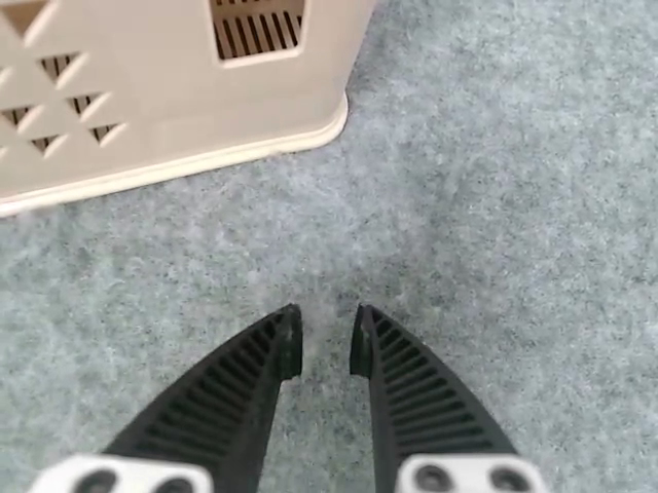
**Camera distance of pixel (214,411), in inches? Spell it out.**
Three inches

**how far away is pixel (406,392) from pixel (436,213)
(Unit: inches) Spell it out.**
Four inches

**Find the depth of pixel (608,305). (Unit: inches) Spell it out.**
Seven inches

